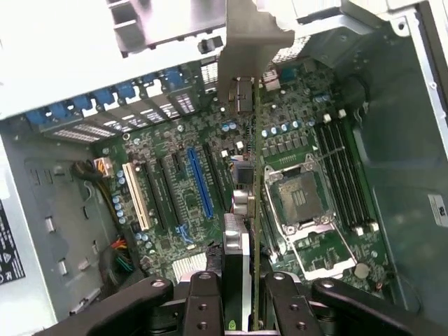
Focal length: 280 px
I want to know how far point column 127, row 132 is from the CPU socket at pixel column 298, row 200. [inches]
approximately 9.3 inches
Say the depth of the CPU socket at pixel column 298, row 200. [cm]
approximately 35.2 centimetres
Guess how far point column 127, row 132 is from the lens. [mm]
approximately 351 millimetres
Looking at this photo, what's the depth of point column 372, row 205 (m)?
approximately 0.354 metres
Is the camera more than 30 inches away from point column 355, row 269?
no
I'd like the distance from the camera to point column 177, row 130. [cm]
approximately 35.3 centimetres
